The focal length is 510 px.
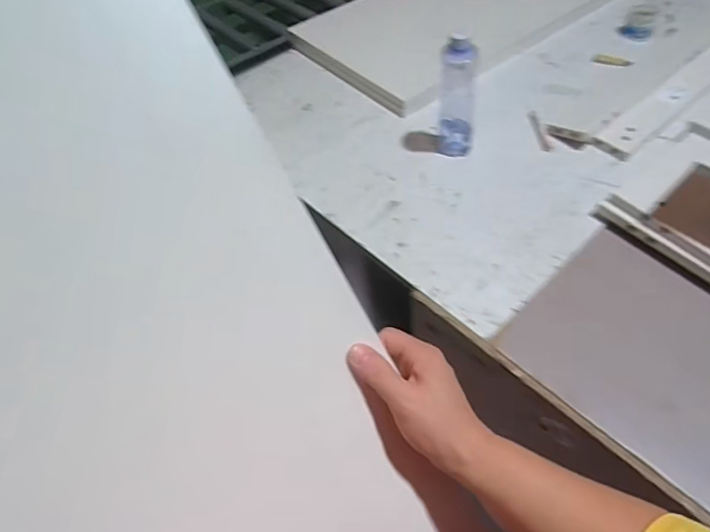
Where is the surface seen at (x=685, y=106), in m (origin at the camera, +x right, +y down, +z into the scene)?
(0.614, -0.297, 0.893)

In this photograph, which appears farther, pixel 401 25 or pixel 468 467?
pixel 401 25

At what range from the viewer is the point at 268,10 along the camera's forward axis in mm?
2655

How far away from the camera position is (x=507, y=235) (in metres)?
0.772

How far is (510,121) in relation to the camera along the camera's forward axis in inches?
36.65

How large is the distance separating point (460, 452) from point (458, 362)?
1.140ft

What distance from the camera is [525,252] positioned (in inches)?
29.38

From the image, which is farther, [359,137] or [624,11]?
[624,11]

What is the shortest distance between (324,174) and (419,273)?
272mm

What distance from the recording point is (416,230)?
791mm

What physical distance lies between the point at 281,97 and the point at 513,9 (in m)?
0.614

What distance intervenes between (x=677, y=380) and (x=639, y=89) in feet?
1.974

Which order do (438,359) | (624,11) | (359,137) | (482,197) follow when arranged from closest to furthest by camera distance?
(438,359) → (482,197) → (359,137) → (624,11)

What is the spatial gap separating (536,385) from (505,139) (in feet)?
1.577

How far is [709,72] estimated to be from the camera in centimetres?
92.7

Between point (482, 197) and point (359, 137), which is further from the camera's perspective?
point (359, 137)

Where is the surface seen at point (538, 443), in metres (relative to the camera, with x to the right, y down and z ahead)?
(0.240, 0.233, 0.646)

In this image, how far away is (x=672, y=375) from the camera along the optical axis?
0.598m

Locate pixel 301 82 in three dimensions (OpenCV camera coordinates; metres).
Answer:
(-0.110, -0.383, 1.072)

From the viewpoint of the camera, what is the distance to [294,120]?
969mm

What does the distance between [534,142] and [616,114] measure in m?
0.155

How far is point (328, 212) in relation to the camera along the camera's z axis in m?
0.825

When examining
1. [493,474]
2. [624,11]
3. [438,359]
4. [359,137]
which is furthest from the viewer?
[624,11]
